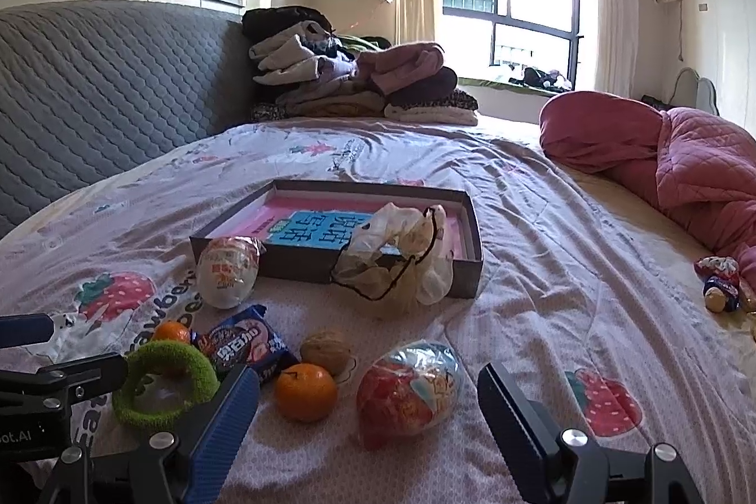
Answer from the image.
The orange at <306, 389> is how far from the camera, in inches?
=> about 7.6 inches
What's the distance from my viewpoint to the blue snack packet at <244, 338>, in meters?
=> about 0.228 meters
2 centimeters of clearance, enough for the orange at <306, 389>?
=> no
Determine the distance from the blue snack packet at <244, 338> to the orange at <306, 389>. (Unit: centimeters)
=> about 6.6 centimeters
